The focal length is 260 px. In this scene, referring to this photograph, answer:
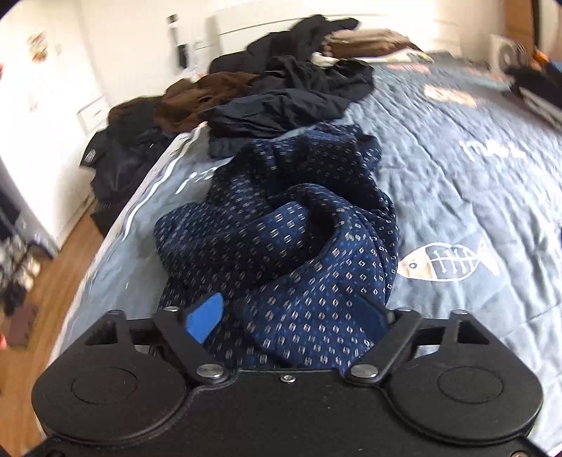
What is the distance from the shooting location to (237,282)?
0.23 m

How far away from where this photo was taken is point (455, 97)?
2.214 feet

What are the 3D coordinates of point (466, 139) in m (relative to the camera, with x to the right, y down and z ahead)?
(0.398, -0.207, 0.458)

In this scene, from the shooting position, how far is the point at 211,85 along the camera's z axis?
3.207ft

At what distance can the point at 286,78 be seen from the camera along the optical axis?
642 mm

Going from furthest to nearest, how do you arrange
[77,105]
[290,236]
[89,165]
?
1. [77,105]
2. [89,165]
3. [290,236]

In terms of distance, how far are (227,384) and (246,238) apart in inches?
6.27

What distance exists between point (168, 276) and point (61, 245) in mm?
1595

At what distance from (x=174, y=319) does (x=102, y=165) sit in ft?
3.46

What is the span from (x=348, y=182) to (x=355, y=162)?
26 millimetres

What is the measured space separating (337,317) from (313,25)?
144.9 cm

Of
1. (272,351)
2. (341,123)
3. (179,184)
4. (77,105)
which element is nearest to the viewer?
(272,351)

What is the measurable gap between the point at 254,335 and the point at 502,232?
340mm

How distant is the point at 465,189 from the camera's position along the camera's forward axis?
345 mm

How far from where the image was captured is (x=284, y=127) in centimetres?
54.5

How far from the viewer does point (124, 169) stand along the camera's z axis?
0.85 m

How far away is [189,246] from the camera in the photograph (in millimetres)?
255

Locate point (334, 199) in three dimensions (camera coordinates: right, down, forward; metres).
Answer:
(0.041, -0.029, 0.228)

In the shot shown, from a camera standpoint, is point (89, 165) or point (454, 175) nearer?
point (454, 175)

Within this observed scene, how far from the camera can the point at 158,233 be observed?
13.49 inches

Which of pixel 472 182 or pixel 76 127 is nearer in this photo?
pixel 472 182

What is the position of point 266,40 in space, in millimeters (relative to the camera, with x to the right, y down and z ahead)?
(-115, -1063, 1175)

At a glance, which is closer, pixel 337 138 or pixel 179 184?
pixel 337 138
